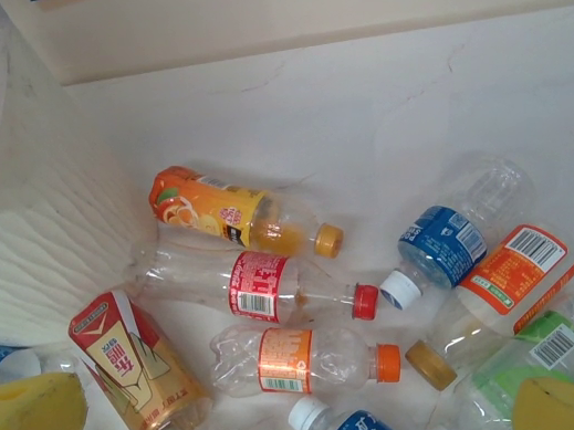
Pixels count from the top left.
**In the camera's view, shifting the gripper which way, right or left, would widen the sideways gap to the orange-juice bottle at (233, 212)?**
right

**Which sits closer to the frame's right border: the green-labelled bottle at (538, 363) or the orange-juice bottle at (233, 212)?**
the green-labelled bottle

**With y measured upward from the image's bottom edge, is the y of the green-labelled bottle at (538, 363) less than the y of the orange-juice bottle at (233, 212)?**
yes

**If some code reports x(the green-labelled bottle at (538, 363)) > x(the red label at (262, 289)) for this photo, which way across the image, left or right, does its x-axis run?**
right

